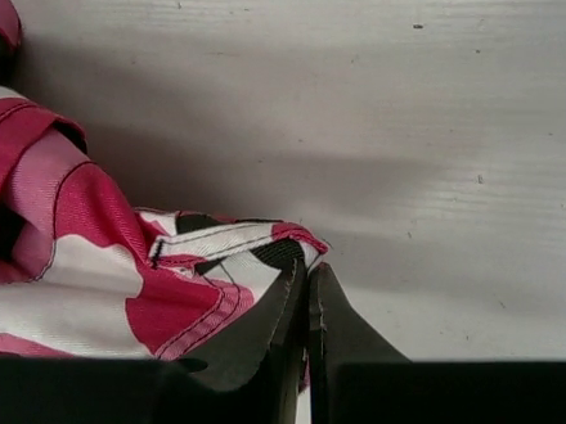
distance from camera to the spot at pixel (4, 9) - 32 cm
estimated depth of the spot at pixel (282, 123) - 26 cm
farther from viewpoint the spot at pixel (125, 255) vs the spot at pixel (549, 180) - The spot at pixel (549, 180)
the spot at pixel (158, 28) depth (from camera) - 28 cm
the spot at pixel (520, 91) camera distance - 20 cm
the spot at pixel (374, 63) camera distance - 23 cm
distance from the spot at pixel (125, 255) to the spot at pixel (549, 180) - 18 cm
